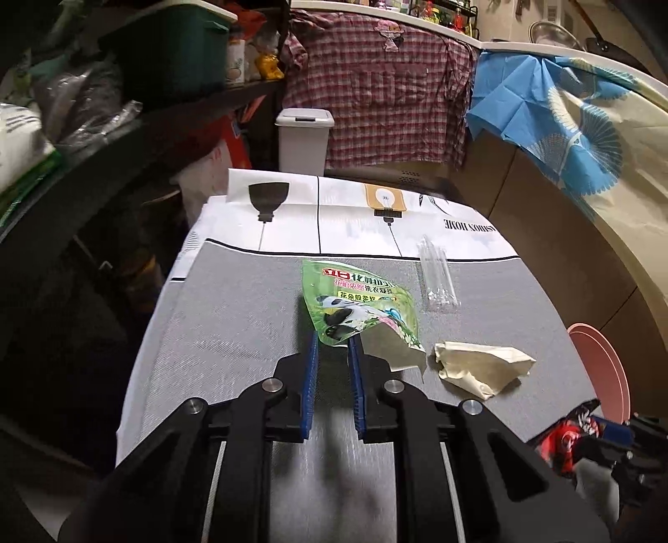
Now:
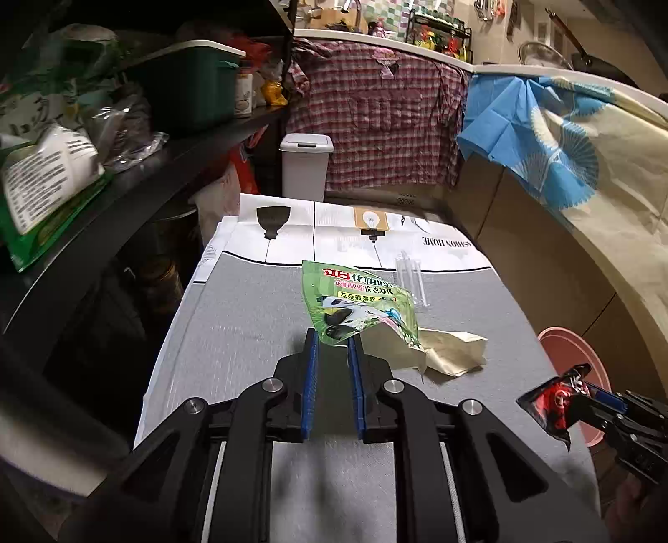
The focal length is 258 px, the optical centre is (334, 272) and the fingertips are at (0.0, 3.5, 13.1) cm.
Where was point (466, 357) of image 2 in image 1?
[505, 378]
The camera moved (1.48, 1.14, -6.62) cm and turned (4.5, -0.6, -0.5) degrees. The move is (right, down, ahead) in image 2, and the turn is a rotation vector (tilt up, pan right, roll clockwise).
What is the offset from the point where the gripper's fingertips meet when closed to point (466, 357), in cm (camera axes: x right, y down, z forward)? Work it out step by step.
In image 1: (505, 378)
Lens distortion: too large to triangulate
Estimated depth: about 22.7 cm
Right of the camera: about 13.4 cm
Down from the camera: about 8.6 cm
Offset = (right, down, depth) - fingertips = (13.4, 8.6, 22.7) - (0.0, 3.5, 13.1) = (13.4, 5.1, 9.6) cm
Would closing now pinch that exact spot? no
